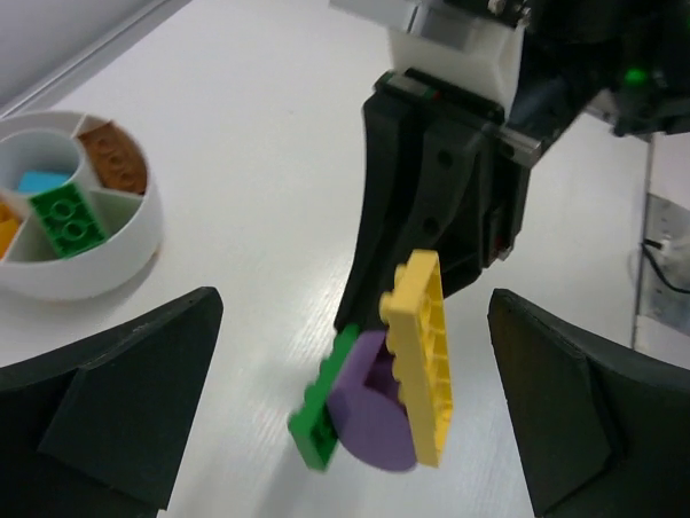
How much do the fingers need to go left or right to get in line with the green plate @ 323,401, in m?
left: 0.015 metres
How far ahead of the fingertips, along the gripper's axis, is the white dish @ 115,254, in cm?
13.5 centimetres
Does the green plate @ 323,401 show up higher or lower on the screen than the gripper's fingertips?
lower
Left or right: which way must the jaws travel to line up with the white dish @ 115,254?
left
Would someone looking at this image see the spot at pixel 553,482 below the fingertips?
yes
